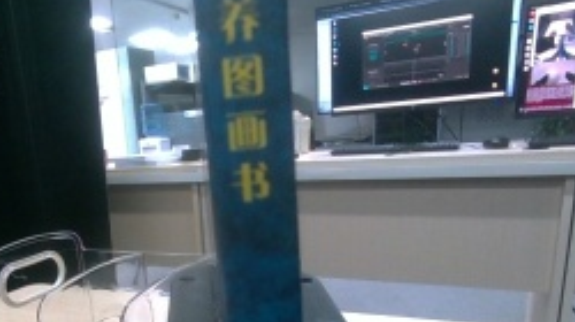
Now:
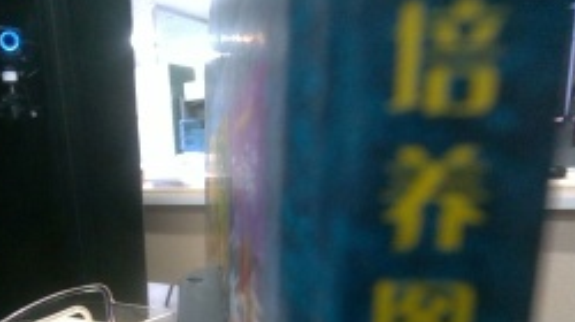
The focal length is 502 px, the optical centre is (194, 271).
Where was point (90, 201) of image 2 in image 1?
[54, 180]
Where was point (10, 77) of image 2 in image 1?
out of view
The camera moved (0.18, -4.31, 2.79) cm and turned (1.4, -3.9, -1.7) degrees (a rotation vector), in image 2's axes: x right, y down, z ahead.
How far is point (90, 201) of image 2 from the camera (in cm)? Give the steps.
In image 1: (54, 180)
Lens distortion: small
With the camera's turn undone = (54, 180) rotated by (-1.4, 3.9, 1.7) degrees = (93, 190)
Disparity in y = 190 − 201 = -11 px
Pixels from centre = 190 − 271 = -81 px
Depth = (focal length × move down − pixels from centre × move ahead) / disparity = (502 × (-4.31) − (-81) × 2.79) / (-11) = (-2163.62 − (-225.99)) / (-11) = -1937.63 / (-11) = 176.1 cm
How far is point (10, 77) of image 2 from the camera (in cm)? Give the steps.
In image 1: out of view, so can't triangulate
Estimated depth ≈ 157.5 cm
